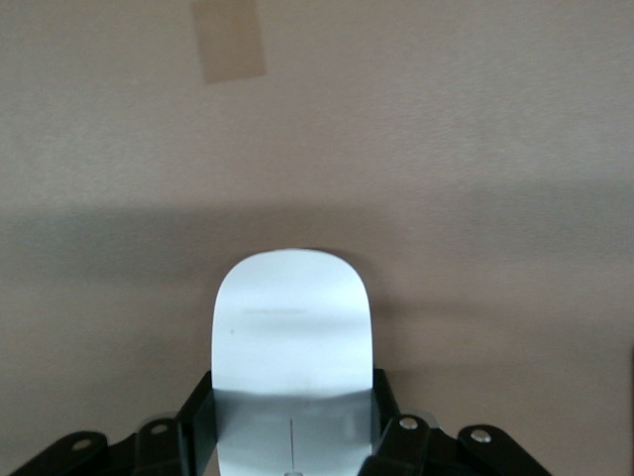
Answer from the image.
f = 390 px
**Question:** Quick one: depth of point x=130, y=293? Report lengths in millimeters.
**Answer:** 153 millimeters

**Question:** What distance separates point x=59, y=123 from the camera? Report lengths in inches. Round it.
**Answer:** 6 inches

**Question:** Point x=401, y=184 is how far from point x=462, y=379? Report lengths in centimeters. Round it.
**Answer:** 8 centimeters

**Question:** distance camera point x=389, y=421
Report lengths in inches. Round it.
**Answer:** 5 inches

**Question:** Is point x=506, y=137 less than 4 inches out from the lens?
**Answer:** No

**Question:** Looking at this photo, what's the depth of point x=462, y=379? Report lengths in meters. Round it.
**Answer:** 0.15 meters

